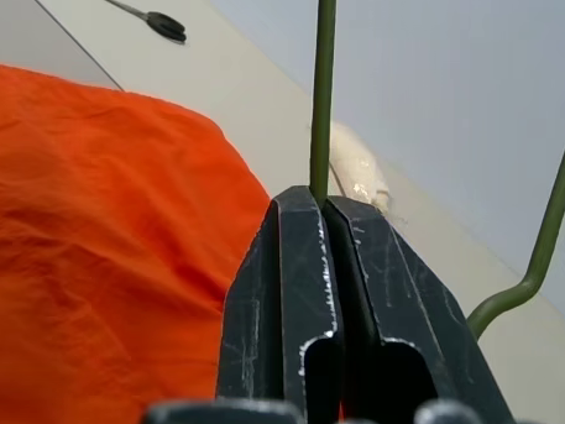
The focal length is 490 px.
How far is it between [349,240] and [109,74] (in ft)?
1.484

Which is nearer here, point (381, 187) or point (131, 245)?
point (131, 245)

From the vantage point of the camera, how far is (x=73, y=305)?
0.775ft

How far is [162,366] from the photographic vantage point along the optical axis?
0.239 meters

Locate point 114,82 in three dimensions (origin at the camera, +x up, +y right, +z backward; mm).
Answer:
(124, -161, -459)

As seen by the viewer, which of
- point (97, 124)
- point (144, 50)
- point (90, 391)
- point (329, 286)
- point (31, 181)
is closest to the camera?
point (329, 286)

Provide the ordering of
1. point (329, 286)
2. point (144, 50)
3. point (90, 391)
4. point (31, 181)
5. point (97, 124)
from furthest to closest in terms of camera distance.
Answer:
point (144, 50)
point (97, 124)
point (31, 181)
point (90, 391)
point (329, 286)

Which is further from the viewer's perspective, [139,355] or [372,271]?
[139,355]

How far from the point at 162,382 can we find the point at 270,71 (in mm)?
604

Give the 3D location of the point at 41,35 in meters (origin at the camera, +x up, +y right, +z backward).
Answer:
(0.167, -0.227, -0.447)

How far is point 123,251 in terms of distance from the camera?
0.281 meters

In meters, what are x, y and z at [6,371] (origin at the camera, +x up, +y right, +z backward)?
(-0.063, -0.109, -0.197)

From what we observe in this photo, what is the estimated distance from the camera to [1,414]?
18.4cm

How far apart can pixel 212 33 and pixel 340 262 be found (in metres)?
0.725

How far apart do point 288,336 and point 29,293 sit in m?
0.206

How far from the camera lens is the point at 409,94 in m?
0.683

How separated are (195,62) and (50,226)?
0.404m

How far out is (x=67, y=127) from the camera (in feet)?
1.120

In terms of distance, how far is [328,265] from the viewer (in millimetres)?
69

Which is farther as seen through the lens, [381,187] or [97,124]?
[381,187]

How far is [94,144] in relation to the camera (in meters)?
0.344

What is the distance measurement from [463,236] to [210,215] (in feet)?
1.442

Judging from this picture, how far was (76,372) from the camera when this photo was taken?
212 mm
